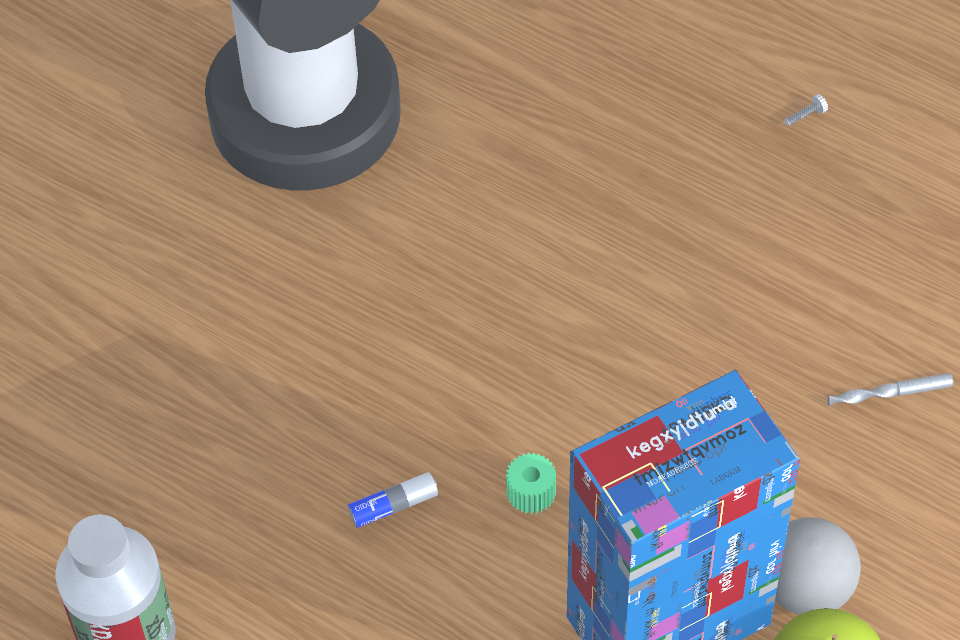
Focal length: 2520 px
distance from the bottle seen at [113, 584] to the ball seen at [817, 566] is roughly 1.2 ft
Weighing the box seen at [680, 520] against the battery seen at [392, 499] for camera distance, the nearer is the box.
